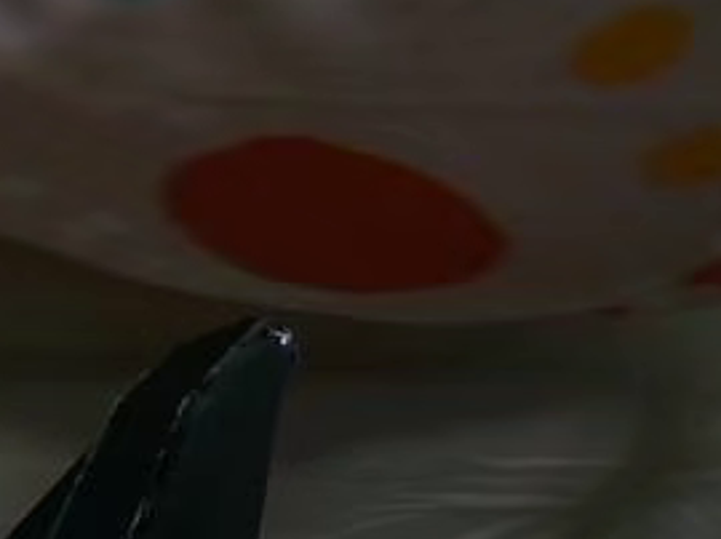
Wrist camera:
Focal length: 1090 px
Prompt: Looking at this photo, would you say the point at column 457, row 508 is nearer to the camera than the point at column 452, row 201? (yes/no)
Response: no

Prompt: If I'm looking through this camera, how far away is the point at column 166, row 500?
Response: around 8 cm

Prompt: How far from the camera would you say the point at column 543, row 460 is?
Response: around 40 cm

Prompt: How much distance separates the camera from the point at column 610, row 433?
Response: around 40 cm

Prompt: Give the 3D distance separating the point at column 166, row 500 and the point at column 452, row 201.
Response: around 11 cm

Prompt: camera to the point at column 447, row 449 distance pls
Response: around 38 cm

